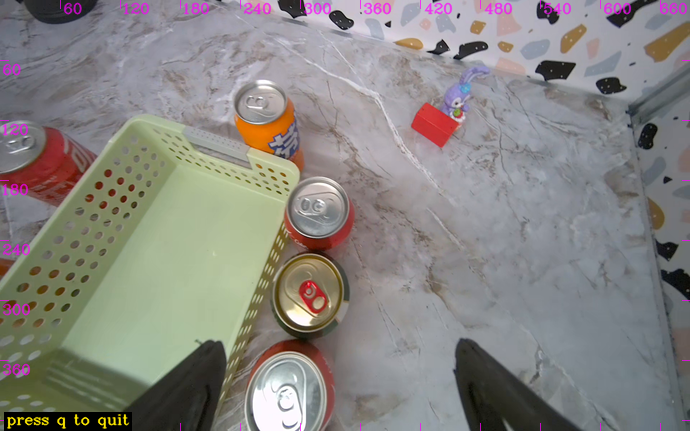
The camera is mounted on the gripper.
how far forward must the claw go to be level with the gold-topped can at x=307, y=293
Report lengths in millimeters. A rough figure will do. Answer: About 78mm
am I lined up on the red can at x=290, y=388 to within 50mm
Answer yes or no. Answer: No
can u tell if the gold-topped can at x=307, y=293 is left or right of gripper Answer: Left
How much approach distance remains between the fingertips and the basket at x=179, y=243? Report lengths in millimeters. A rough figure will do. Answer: About 195mm
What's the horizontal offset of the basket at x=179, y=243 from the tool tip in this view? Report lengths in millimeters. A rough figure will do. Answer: Left: 205mm
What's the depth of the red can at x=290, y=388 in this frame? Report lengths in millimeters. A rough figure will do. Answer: About 165mm
